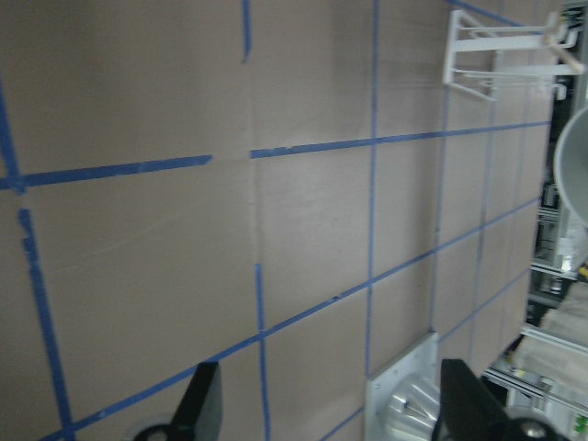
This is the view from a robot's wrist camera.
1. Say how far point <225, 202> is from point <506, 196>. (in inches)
36.3 inches.
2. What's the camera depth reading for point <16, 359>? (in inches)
14.2 inches.
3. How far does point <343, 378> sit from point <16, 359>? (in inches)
20.0 inches.
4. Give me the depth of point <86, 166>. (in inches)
14.6 inches.
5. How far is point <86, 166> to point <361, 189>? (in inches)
16.1 inches.
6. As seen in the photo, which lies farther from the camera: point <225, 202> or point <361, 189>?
Point <361, 189>.
